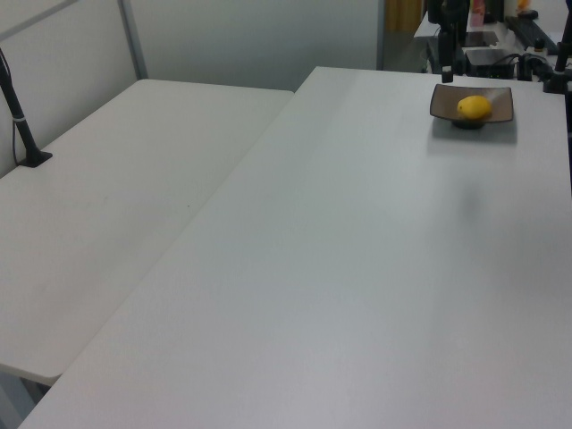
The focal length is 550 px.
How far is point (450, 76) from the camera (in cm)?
110.2
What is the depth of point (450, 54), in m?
1.058
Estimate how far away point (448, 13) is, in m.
1.054
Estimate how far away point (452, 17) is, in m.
1.056
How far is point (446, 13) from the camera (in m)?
1.054
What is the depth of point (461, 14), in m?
1.059
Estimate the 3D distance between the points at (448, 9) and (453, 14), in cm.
1.5
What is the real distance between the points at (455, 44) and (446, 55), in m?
0.091
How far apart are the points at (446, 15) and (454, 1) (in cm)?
2.9
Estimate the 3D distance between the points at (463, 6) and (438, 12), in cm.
4.8
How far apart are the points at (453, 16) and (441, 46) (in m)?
0.062
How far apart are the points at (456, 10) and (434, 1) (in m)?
0.045
